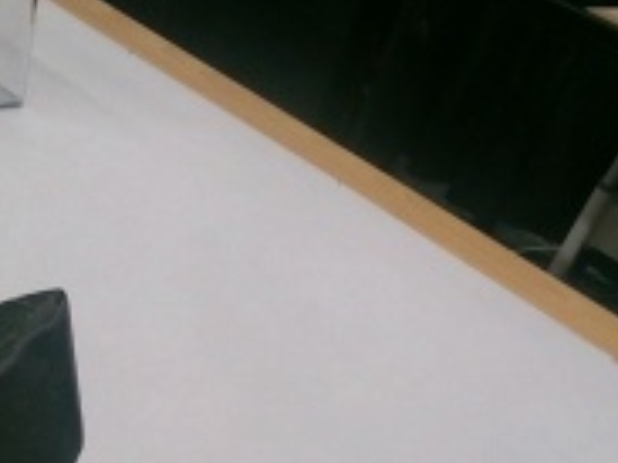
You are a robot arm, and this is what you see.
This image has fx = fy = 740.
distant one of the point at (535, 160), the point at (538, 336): the point at (535, 160)
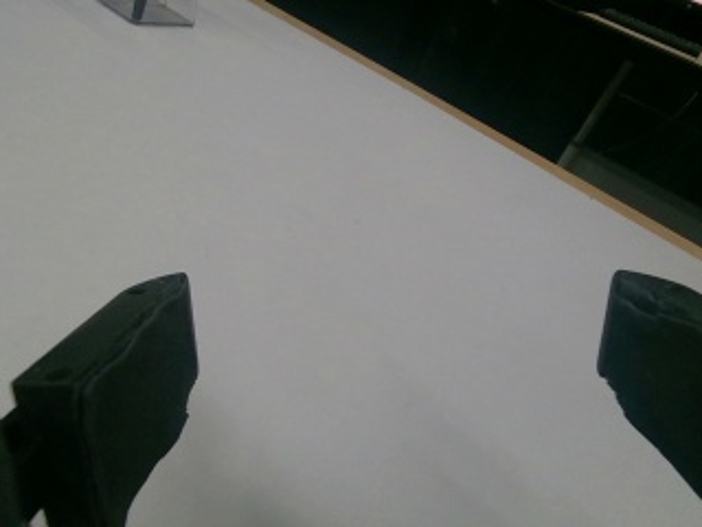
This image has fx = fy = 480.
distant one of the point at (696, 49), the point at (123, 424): the point at (696, 49)
